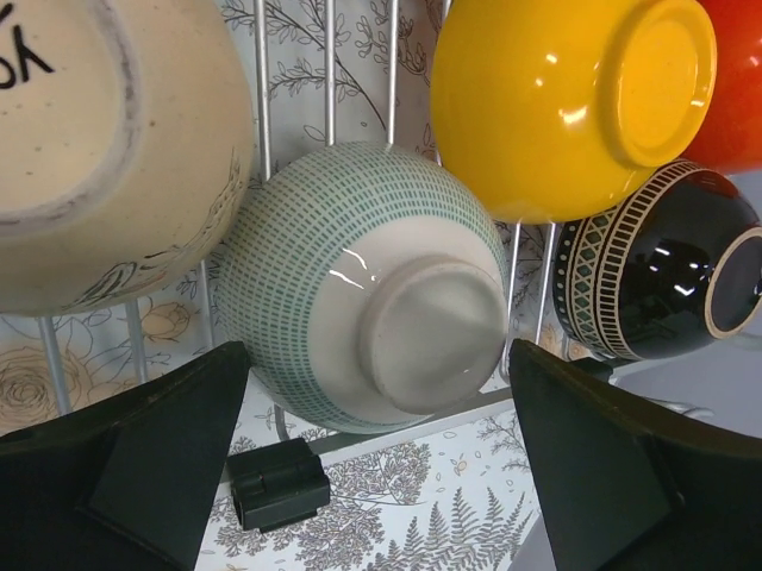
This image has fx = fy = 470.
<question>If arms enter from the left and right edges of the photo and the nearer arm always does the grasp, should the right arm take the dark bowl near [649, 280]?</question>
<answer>yes</answer>
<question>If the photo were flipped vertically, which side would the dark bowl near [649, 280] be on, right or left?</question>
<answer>right</answer>
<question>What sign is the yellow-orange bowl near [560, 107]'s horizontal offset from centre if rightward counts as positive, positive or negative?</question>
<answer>positive</answer>
